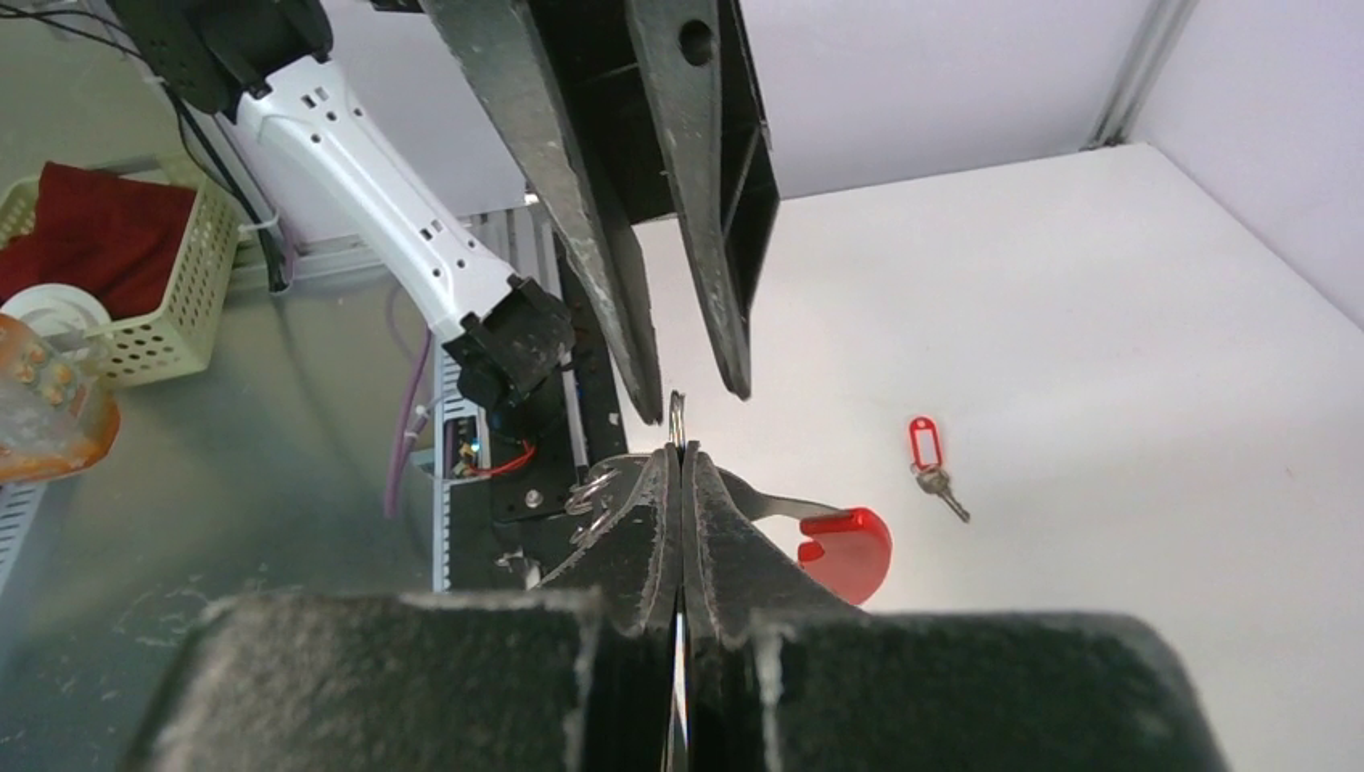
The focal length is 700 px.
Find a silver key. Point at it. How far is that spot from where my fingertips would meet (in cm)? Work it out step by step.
Where the fingertips would meet: pixel (680, 464), depth: about 14.9 cm
Silver key: pixel (935, 483), depth: about 56.4 cm
Ahead = object depth - fingertip depth = 56.4 - 14.9 = 41.5 cm
Right of the fingertips: about 20.3 cm
Down from the fingertips: about 6.2 cm
Total distance = sqrt(ahead^2 + right^2 + down^2) = sqrt(41.5^2 + 20.3^2 + 6.2^2) = 46.6 cm
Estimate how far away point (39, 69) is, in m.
0.661
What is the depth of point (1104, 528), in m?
0.538
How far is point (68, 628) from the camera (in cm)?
51.4
